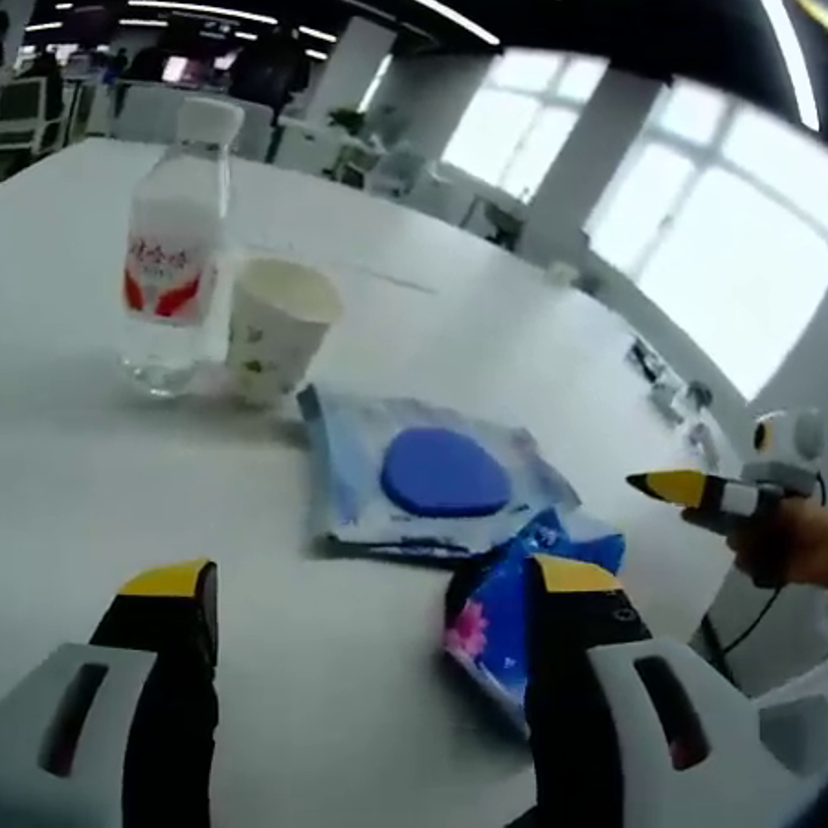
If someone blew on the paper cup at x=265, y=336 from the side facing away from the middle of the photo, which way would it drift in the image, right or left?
Right

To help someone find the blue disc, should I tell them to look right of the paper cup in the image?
Yes

